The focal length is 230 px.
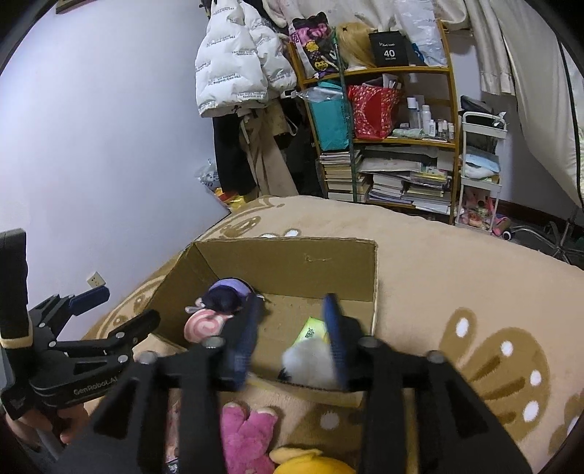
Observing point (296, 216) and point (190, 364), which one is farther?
point (296, 216)

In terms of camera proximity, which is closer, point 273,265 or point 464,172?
point 273,265

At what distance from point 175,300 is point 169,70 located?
131.3 centimetres

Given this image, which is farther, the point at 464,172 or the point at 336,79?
the point at 336,79

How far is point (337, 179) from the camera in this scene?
1.080m

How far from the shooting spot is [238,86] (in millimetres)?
694

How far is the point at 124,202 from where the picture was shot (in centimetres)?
92.6

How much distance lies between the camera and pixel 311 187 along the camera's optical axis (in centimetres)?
125.3

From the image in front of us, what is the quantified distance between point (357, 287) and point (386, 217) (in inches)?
8.97

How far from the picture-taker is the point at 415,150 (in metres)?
0.846

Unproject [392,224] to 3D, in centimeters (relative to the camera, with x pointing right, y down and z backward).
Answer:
(19.8, -3.5, -40.9)

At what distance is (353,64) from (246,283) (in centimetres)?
100.6

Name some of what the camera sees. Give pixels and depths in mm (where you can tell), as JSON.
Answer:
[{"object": "white plush", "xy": [310, 360], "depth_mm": 177}, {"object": "box", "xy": [292, 259], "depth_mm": 262}, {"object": "yellow plush", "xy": [310, 463]}, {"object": "pink plush", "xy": [244, 434]}]

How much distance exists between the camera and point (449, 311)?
9.16 inches

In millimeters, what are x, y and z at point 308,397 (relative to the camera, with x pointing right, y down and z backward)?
(16, 147, -175)

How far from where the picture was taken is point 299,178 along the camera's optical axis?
1.223 meters

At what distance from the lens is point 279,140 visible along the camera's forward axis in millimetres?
1096

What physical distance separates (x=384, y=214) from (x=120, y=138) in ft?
4.003
